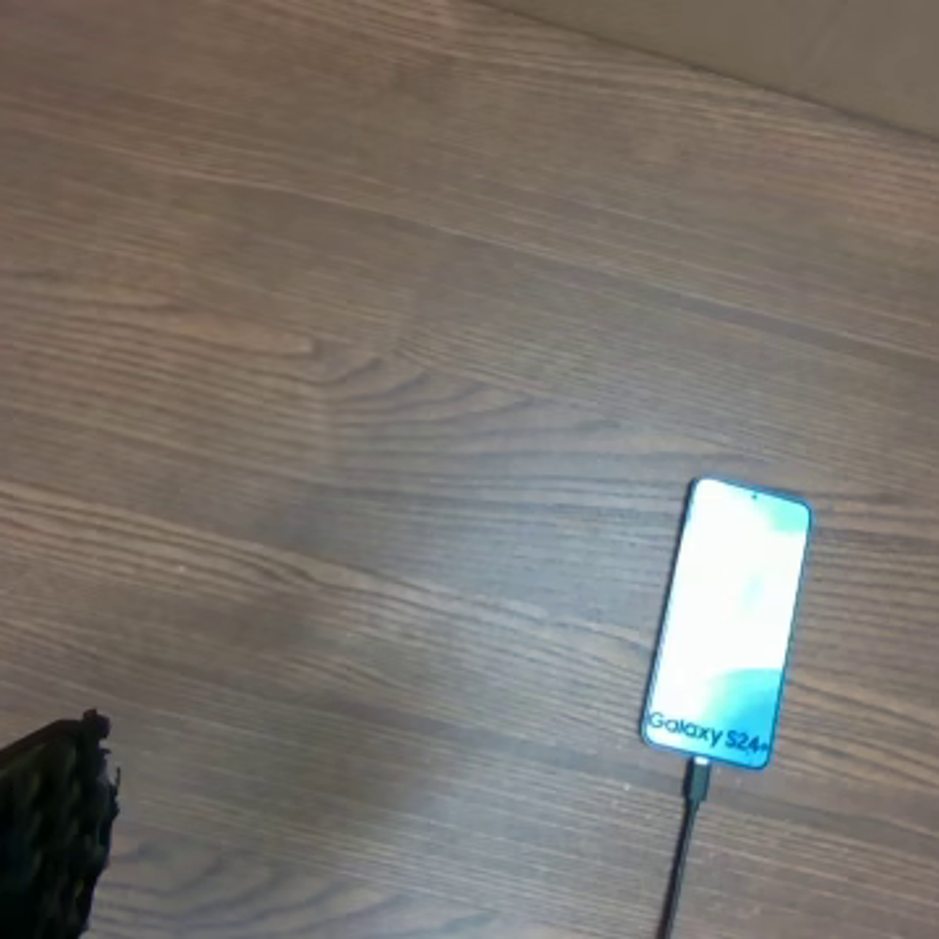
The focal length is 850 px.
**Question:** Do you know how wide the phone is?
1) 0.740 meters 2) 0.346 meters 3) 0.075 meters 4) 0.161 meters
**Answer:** 3)

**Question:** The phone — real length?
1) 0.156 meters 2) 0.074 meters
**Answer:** 1)

